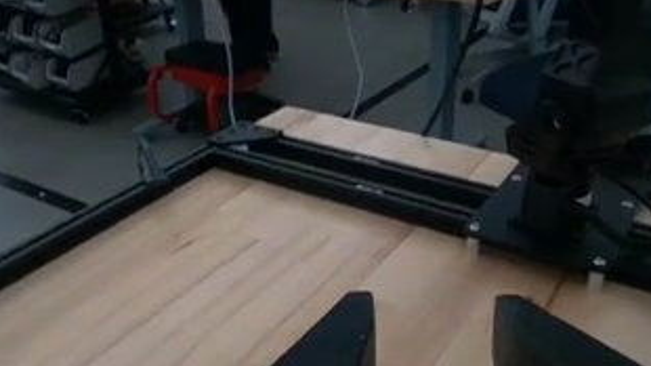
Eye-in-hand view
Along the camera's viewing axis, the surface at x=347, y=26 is 13 ft out.
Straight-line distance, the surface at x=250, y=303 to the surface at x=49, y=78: 9 ft.
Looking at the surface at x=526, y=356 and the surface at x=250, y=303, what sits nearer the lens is the surface at x=526, y=356.
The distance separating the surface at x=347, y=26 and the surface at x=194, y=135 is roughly 5 ft.
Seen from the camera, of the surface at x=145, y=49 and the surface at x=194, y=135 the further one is the surface at x=145, y=49.
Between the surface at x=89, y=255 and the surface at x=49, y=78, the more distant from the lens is the surface at x=49, y=78.
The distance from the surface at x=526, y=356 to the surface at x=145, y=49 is 11 ft.
